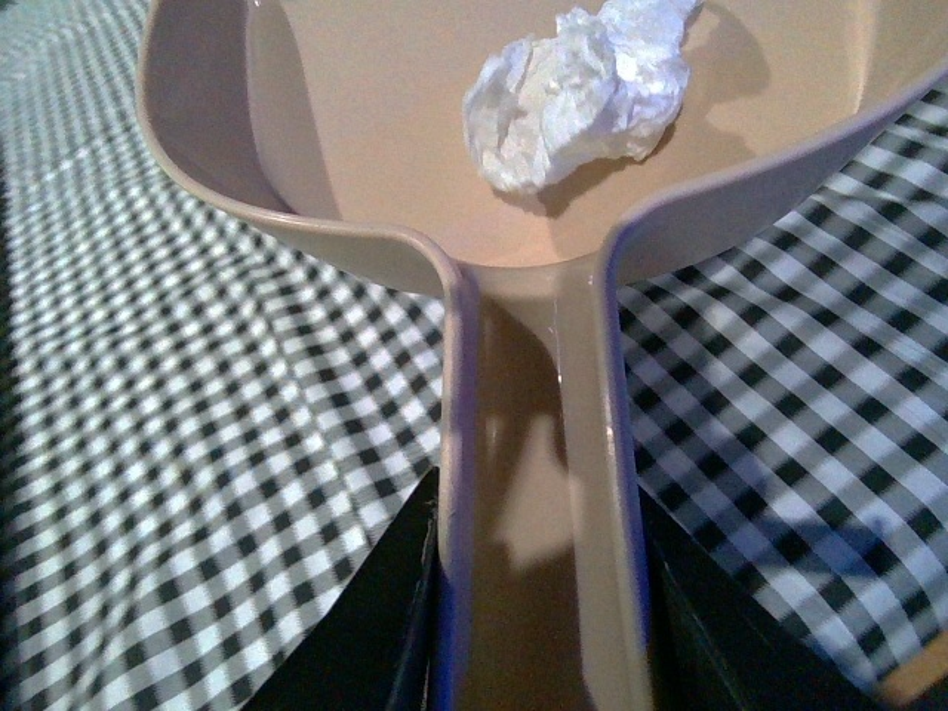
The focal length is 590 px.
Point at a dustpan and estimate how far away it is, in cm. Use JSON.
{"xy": [304, 114], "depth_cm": 19.7}
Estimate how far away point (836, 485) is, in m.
0.23
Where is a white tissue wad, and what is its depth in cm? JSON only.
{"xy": [578, 97], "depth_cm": 16.1}
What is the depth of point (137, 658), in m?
0.26
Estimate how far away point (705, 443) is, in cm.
24.8
